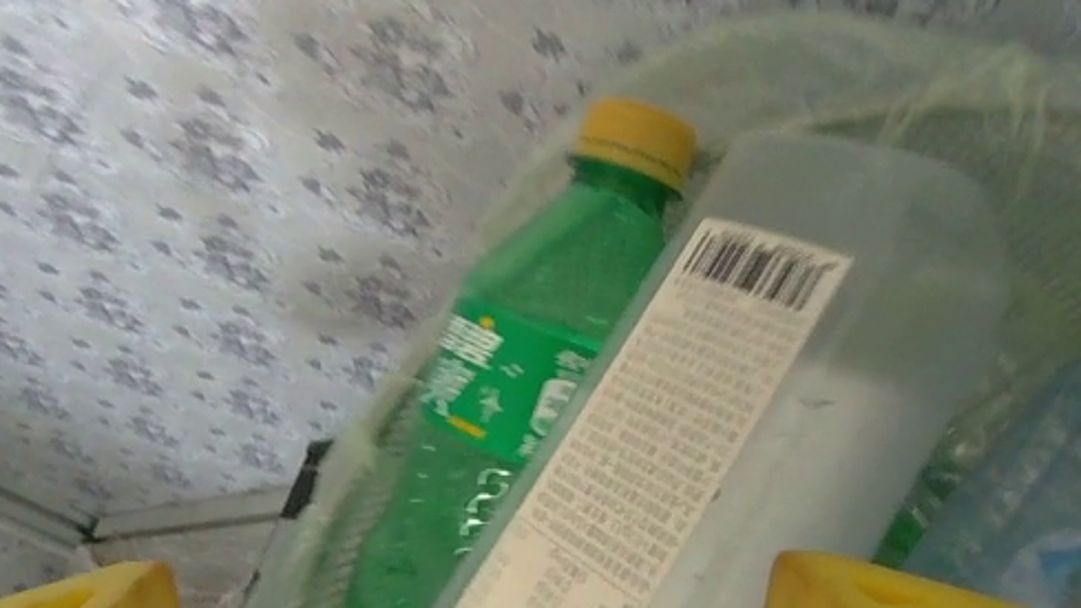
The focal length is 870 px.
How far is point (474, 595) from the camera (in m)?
0.16
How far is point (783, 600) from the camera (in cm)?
8.9
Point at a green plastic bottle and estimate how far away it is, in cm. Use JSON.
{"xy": [538, 306], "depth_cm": 20.7}
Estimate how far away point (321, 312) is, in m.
0.51
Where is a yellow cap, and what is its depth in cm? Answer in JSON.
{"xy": [642, 138], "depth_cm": 21.8}
